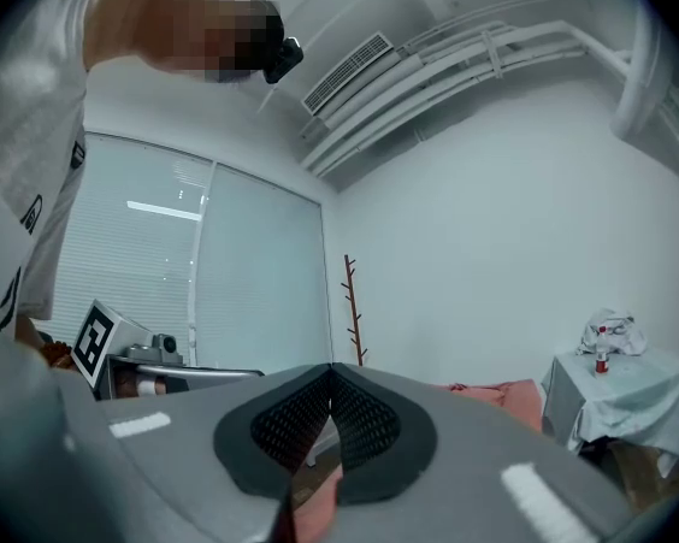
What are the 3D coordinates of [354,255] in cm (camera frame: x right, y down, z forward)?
(15.4, -16.1, 186.3)

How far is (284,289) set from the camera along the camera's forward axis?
4.545ft

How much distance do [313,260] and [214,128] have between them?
1.512 meters

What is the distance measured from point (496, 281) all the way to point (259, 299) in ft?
5.310

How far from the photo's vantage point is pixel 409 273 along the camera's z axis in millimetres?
1434

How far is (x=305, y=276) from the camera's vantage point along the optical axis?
156.0 cm

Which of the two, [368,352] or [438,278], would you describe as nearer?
[438,278]

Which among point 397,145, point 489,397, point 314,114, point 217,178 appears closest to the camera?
point 489,397

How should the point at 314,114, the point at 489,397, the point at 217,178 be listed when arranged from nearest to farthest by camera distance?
the point at 489,397, the point at 217,178, the point at 314,114

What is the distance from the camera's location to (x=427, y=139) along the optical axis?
1405 mm

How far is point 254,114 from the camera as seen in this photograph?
148.5 cm

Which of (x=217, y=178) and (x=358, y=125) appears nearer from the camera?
(x=217, y=178)

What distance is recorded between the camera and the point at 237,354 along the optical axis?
100.8 cm

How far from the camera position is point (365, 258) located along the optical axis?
1.766 meters

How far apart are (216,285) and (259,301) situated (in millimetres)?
314

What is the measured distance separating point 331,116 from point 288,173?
26.87 inches

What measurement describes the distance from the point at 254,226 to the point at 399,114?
60.22 inches

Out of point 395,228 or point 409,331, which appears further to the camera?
point 395,228

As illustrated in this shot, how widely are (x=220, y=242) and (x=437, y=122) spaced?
212.5 centimetres

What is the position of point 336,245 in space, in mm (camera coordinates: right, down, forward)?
(-32, -283, 1931)

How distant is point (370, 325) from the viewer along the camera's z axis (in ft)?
5.326

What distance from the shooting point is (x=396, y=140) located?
1.644m

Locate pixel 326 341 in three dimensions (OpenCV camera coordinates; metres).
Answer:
(-0.112, 0.627, 1.568)
